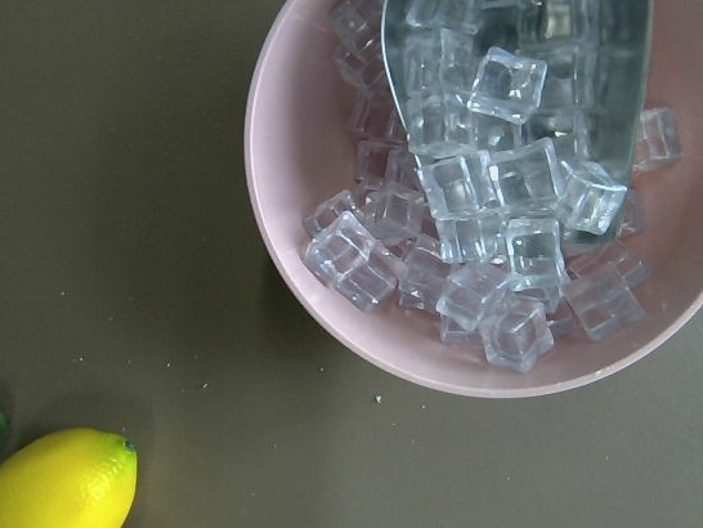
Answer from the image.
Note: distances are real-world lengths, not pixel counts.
Question: How much is the distance from the point at (25, 85) to the point at (507, 138)?
Answer: 27.4 centimetres

Question: Depth estimate for the point at (1, 359), please.
Answer: 34.3 centimetres

Question: Can you tell if the point at (442, 61) is closer to the camera than the point at (25, 85)?
Answer: yes

Question: When you look at this picture and think about how far things are from the camera, which would you say is nearer, the point at (16, 137) or the point at (507, 138)?
Answer: the point at (507, 138)

Question: Of the two, the point at (7, 451) and the point at (641, 197), which is closest to the camera?
Answer: the point at (641, 197)

Question: What's the straight distance from the point at (16, 137) over to the point at (1, 359)?
Answer: 12.9 centimetres

